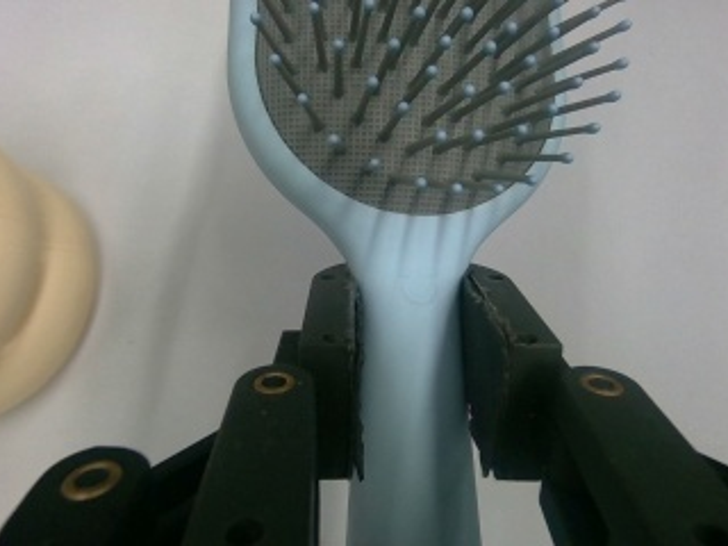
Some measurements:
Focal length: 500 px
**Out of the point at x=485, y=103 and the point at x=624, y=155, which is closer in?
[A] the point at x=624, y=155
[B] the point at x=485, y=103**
B

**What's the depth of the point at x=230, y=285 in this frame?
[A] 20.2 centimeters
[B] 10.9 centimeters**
A

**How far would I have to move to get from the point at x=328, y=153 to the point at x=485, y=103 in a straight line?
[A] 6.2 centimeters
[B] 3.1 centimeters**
B

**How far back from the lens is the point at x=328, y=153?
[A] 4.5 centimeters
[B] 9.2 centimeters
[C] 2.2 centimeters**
B

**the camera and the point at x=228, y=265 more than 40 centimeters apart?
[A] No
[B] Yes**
A

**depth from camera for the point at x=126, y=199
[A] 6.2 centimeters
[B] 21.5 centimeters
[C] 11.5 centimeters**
B

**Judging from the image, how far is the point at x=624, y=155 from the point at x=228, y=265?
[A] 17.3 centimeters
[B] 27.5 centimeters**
A

